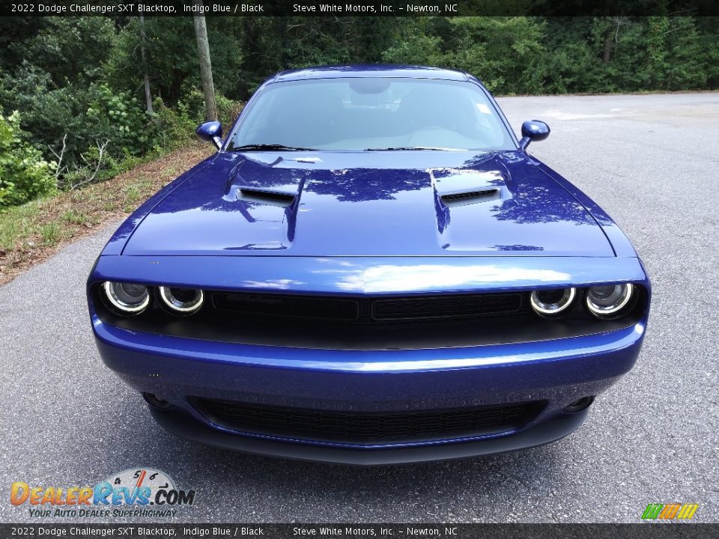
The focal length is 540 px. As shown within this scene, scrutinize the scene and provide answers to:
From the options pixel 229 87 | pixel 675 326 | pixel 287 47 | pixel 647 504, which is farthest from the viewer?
pixel 287 47

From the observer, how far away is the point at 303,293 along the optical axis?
5.03 ft

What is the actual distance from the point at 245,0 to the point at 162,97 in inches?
221

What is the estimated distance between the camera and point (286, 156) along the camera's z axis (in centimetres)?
258

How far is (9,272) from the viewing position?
4.28 m

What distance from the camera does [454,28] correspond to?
3341 cm

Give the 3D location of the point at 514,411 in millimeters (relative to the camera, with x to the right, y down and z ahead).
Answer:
(509, 464, 1752)

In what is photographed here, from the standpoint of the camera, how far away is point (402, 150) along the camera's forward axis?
2.64 meters

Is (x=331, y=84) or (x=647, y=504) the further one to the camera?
(x=331, y=84)

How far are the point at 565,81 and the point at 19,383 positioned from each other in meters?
32.4

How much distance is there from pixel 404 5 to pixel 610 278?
93.9 feet

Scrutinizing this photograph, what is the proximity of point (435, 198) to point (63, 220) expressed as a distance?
16.1ft

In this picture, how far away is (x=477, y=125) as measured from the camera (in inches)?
115

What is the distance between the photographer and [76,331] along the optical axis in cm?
317

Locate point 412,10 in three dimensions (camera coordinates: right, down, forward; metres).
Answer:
(2.74, -13.44, 27.73)

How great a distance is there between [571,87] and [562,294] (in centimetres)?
3257

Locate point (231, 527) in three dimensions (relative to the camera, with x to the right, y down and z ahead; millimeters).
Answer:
(-422, 848, 1760)

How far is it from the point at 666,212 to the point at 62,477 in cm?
548

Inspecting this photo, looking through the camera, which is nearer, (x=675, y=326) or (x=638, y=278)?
(x=638, y=278)

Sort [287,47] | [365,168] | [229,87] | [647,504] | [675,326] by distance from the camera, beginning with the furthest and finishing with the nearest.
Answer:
[287,47] → [229,87] → [675,326] → [365,168] → [647,504]

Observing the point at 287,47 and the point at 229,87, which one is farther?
the point at 287,47

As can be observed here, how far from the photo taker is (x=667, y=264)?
12.9ft

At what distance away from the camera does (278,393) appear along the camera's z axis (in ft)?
5.16
